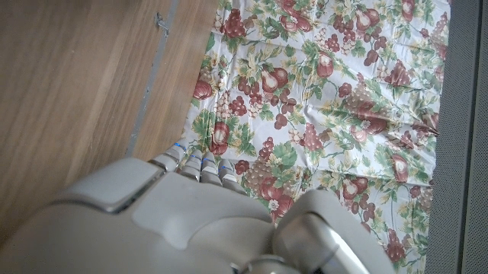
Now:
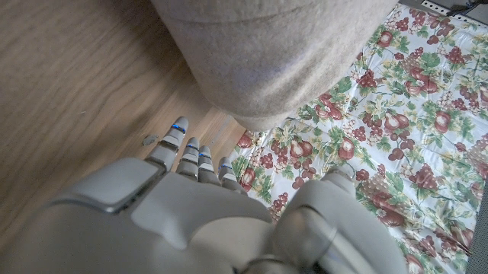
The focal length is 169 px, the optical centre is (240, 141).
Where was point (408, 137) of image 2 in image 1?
[380, 34]
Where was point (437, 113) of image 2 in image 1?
[402, 0]
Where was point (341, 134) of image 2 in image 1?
[316, 47]
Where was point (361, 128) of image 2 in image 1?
[333, 36]
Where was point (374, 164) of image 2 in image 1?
[353, 73]
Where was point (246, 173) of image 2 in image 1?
[217, 129]
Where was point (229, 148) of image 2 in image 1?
[183, 104]
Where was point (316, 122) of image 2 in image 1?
[285, 38]
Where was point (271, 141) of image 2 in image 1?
[237, 79]
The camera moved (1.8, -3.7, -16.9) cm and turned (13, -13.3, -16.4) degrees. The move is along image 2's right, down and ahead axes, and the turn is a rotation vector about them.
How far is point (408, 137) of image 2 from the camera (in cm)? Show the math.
Match in image 1: (380, 34)
Lens distortion: small, but non-square pixels can throw off triangulation
Estimated depth ≈ 68.4 cm
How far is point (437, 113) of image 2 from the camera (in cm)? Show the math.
Match in image 1: (402, 0)
Lens distortion: small, but non-square pixels can throw off triangulation
Estimated depth ≈ 69.9 cm
